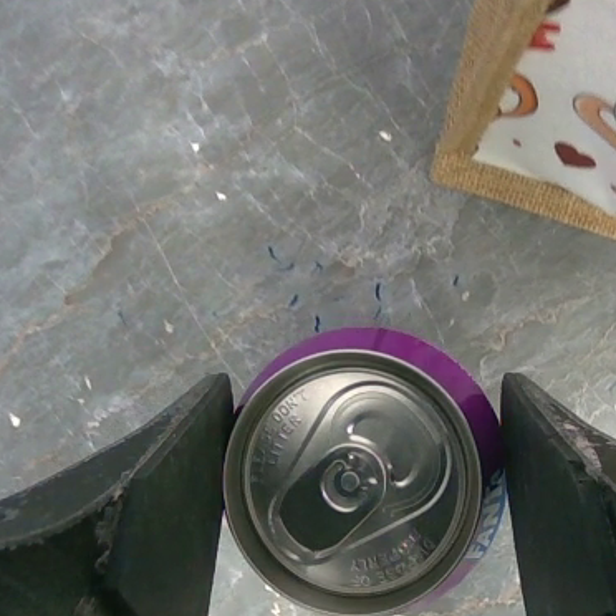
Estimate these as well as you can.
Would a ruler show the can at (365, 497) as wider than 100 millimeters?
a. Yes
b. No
b
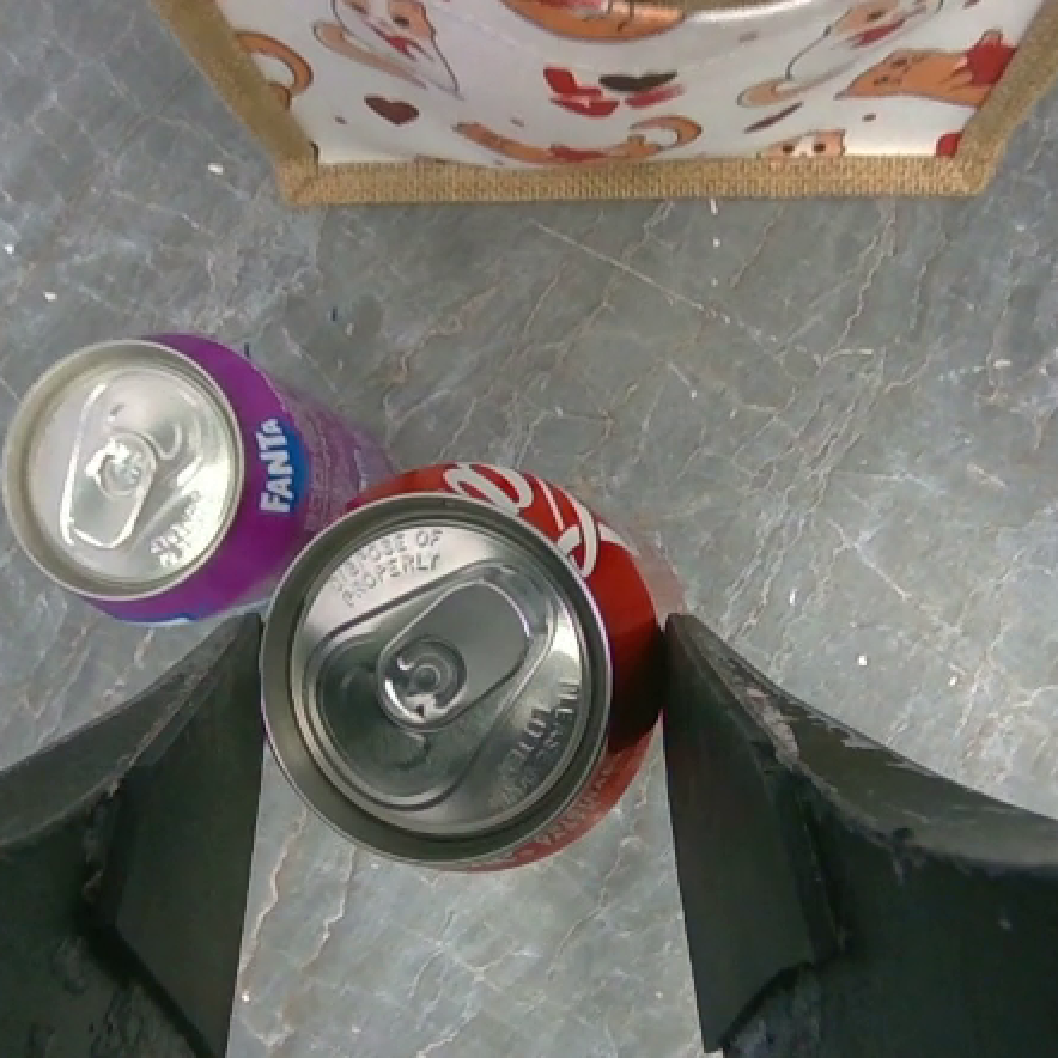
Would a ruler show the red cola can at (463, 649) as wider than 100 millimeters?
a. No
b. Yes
a
